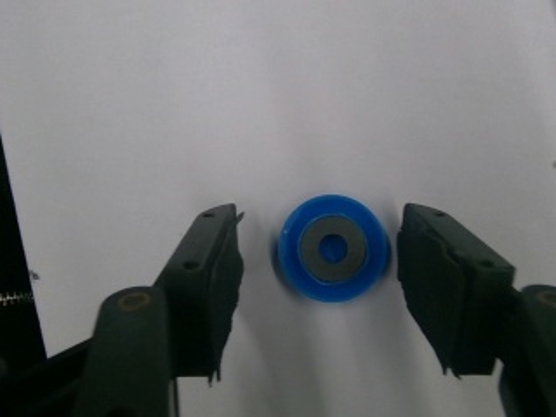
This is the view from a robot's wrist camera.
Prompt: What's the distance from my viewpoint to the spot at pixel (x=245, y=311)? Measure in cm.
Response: around 11.1 cm

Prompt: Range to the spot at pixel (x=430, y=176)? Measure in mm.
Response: around 109 mm

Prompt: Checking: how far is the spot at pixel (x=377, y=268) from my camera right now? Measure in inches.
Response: around 4.0 in

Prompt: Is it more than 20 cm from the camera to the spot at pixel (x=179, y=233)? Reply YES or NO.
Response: NO

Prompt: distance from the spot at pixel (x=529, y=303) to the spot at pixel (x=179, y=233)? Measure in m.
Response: around 0.089 m

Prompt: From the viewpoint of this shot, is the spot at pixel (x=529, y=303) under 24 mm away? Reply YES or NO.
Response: NO

